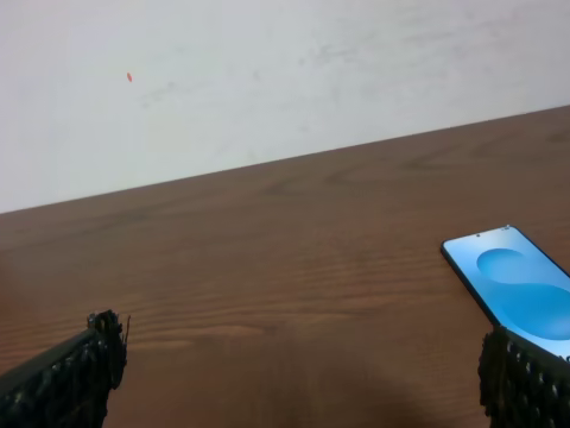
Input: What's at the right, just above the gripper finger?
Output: It's a flat, dark-edged object with a blue face, which looks like a smartphone.
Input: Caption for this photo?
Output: A gripper's dark, textured fingers reach over a brown wooden surface next to a pale wall.
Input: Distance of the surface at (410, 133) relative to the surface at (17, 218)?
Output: 0.644 m
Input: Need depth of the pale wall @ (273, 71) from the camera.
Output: 0.556 m
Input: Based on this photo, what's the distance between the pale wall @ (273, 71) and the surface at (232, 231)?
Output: 0.247 m
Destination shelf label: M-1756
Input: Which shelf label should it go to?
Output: It should go to the shelf labelled M-1756.
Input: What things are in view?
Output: Phone-like blue object, wooden surface, pale wall, two gripper fingers
